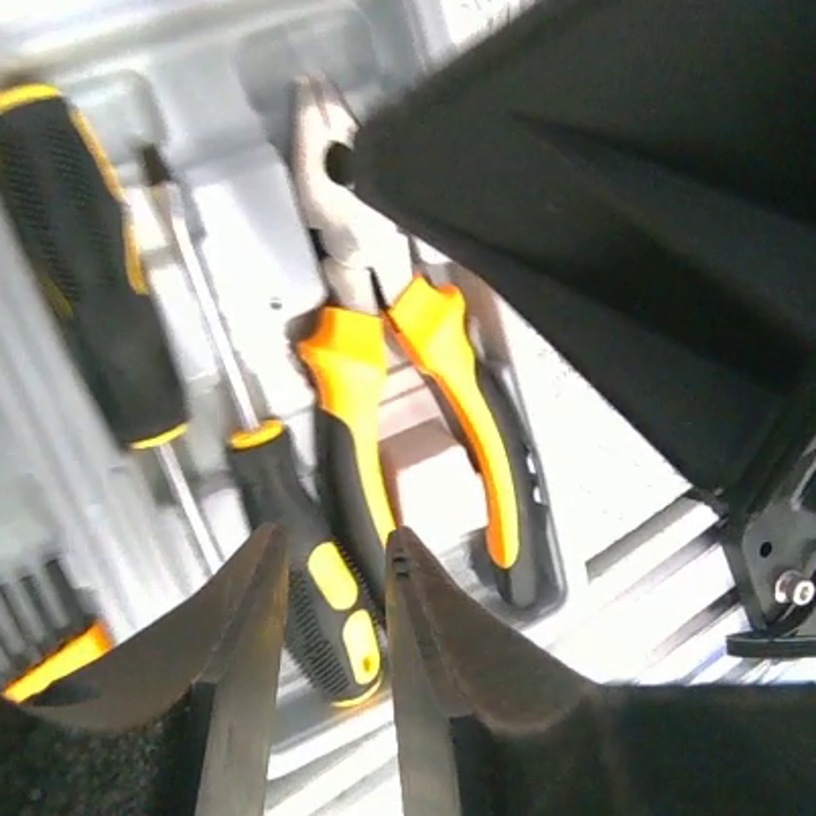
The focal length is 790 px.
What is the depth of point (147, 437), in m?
0.19
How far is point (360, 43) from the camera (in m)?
0.21
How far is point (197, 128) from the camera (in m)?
0.19
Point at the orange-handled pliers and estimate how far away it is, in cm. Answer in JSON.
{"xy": [368, 264], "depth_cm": 20.1}
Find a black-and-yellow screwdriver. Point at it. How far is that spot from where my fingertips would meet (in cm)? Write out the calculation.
Where the fingertips would meet: at (332, 542), depth ≈ 14.9 cm
Black-and-yellow screwdriver: at (55, 177), depth ≈ 17.1 cm
Ahead = object depth − fingertip depth = 17.1 − 14.9 = 2.2 cm
Right of the fingertips ≈ -6.1 cm
Down from the fingertips ≈ -7.7 cm
Total distance = √(ahead² + right² + down²) = √(2.2² + (-6.1)² + (-7.7)²) = 10.1 cm
